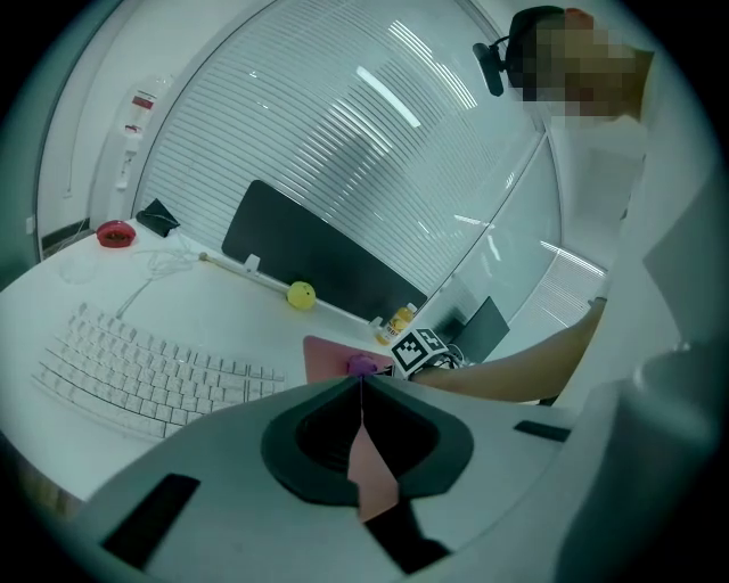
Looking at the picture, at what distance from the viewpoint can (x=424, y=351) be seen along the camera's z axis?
26.8 centimetres

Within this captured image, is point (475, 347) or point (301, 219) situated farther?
point (475, 347)

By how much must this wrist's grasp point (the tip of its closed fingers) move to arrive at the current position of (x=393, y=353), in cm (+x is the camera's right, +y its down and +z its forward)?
(4.9, 5.7, 18.9)

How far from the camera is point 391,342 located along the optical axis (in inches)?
26.02

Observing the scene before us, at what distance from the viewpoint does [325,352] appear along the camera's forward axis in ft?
1.351

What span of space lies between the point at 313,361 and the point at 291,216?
37.5cm

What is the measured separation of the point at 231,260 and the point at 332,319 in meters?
0.362

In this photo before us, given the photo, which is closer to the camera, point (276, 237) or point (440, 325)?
point (276, 237)

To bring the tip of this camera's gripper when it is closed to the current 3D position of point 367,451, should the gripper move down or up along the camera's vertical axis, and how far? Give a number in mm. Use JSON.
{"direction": "down", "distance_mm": 232}

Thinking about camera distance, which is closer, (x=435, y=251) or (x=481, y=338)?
(x=435, y=251)

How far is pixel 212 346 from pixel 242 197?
37.7cm

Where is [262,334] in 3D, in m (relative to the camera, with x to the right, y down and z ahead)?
(-0.209, 0.088, 0.328)

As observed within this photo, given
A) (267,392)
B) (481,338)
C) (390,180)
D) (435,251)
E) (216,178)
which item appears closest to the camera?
(267,392)

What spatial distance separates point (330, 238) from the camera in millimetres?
491

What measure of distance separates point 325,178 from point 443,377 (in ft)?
1.777

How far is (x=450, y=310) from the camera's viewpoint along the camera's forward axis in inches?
36.06

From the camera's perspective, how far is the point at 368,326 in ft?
2.327

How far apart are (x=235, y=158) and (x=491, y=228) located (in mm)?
1047

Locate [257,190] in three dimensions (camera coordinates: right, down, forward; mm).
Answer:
(-266, -262, 363)

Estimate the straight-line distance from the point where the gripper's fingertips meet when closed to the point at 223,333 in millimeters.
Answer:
303

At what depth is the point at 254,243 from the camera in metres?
0.428

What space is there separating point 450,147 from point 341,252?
1.819 feet

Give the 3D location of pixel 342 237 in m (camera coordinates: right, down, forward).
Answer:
(-0.059, -0.166, 0.499)

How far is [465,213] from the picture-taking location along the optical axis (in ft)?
2.056

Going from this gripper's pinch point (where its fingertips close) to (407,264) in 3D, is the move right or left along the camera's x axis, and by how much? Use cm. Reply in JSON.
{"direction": "right", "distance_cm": 17.1}

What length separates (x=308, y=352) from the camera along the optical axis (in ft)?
1.229

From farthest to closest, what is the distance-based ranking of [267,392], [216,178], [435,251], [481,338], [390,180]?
1. [481,338]
2. [435,251]
3. [390,180]
4. [216,178]
5. [267,392]
